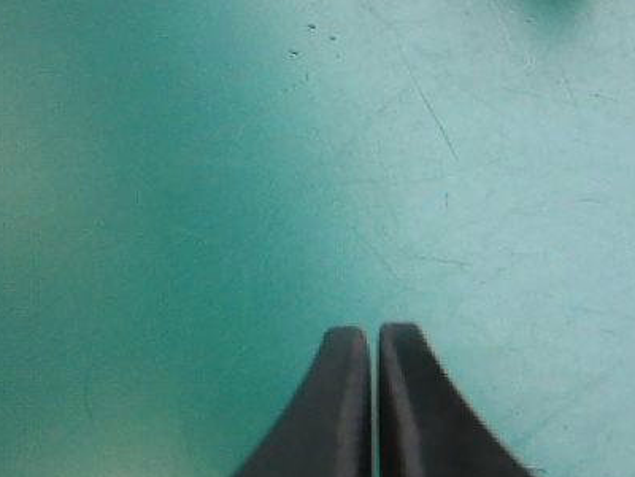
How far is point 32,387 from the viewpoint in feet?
0.979

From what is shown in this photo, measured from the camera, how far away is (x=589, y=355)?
274mm

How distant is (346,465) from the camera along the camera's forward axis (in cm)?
8.2

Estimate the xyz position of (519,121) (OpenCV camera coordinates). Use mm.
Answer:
(78, -45, 298)

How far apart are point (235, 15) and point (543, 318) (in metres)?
0.174

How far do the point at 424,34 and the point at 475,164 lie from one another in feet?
0.196

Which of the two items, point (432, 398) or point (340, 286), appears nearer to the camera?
point (432, 398)

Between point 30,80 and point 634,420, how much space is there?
267 millimetres

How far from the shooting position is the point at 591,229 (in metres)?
0.284

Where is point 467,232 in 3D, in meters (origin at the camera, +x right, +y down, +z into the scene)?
(0.056, -0.002, 0.290)

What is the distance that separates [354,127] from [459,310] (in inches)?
3.23

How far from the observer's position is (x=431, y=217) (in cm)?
29.3

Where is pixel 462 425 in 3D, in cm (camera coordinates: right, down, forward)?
(1.6, 2.0, 8.8)

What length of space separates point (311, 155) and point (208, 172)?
0.041m

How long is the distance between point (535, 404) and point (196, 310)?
0.126 meters

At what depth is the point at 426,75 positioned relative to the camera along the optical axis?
308 millimetres

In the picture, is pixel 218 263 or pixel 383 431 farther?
pixel 218 263

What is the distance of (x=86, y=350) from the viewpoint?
0.299 metres

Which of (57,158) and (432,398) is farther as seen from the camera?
(57,158)

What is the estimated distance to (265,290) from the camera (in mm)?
295

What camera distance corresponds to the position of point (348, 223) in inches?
11.69
